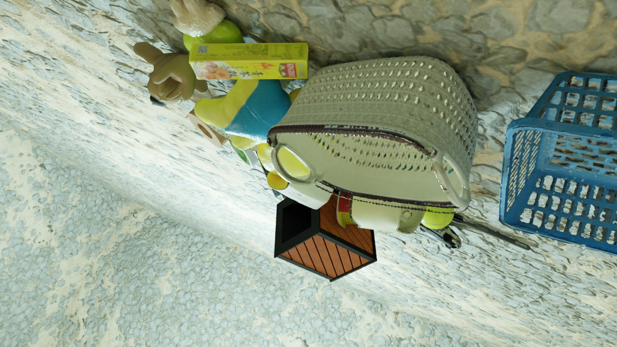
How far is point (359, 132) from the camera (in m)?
0.47
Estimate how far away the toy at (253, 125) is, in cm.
65.8
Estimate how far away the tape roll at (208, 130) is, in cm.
89.5
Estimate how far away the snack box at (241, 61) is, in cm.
56.2
